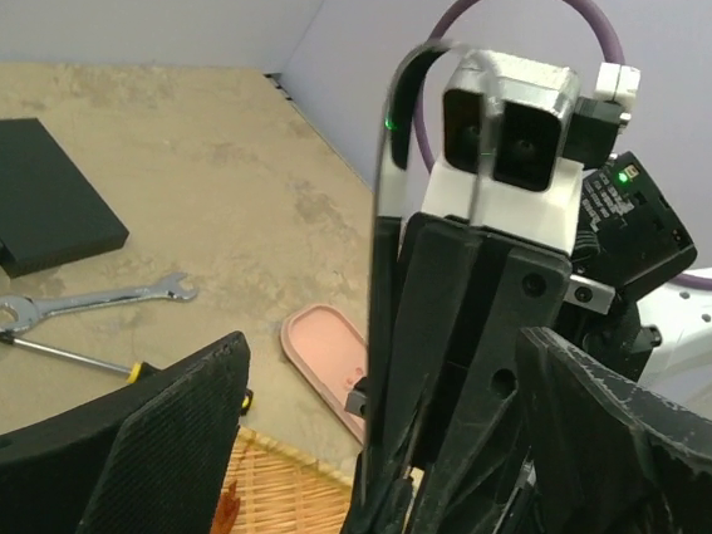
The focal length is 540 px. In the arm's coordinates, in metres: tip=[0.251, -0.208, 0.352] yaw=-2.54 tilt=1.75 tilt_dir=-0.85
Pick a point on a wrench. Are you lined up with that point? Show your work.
Wrench: at (33, 310)
Where the gripper would land if lowered vertically: below the picture
Gap right in the picture ≈ -0.149 m
Gap up in the picture ≈ 0.211 m
Picture right, in the arm's axes = (cos(yaw), sin(yaw)) = (cos(-2.54), sin(-2.54)) = (-0.824, -0.566)
Picture up, in the arm's axes = (-sin(yaw), cos(yaw)) = (0.566, -0.824)
Move = gap right * picture right + gap up * picture up = -0.149 * (-0.824, -0.566) + 0.211 * (0.566, -0.824) = (0.242, -0.090) m
Target = tip + move = (0.251, -0.208) + (0.242, -0.090) = (0.493, -0.298) m
Length of the move = sqrt(0.242^2 + (-0.090)^2) = 0.258 m
Lined up (within 0.02 m)? 0.258 >= 0.02, so no
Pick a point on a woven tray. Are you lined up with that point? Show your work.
Woven tray: at (295, 490)
Where the gripper would land if lowered vertically: below the picture
Gap right in the picture ≈ 0.095 m
Gap up in the picture ≈ 0.134 m
Picture right, in the arm's axes = (cos(yaw), sin(yaw)) = (cos(-2.54), sin(-2.54)) = (-0.824, -0.566)
Picture up, in the arm's axes = (-sin(yaw), cos(yaw)) = (0.566, -0.824)
Move = gap right * picture right + gap up * picture up = 0.095 * (-0.824, -0.566) + 0.134 * (0.566, -0.824) = (-0.002, -0.164) m
Target = tip + move = (0.251, -0.208) + (-0.002, -0.164) = (0.249, -0.372) m
Length of the move = sqrt((-0.002)^2 + (-0.164)^2) = 0.164 m
Lined up (within 0.02 m)? 0.164 >= 0.02, so no
